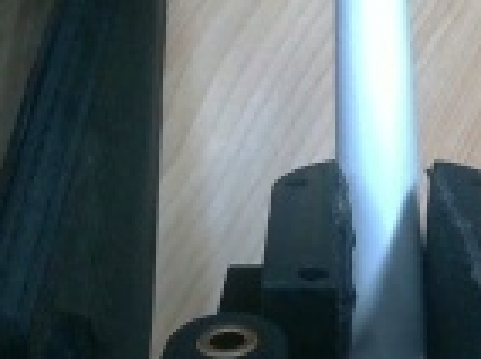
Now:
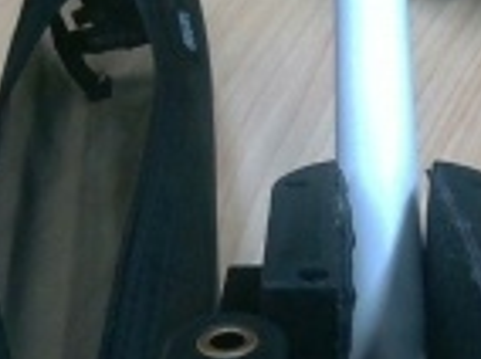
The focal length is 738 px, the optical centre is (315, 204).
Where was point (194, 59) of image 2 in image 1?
out of view
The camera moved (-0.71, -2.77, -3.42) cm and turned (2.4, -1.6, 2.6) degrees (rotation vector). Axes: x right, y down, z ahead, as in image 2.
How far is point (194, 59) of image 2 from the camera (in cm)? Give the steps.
Same point in image 1: out of view, so can't triangulate
Estimated depth ≈ 25.1 cm
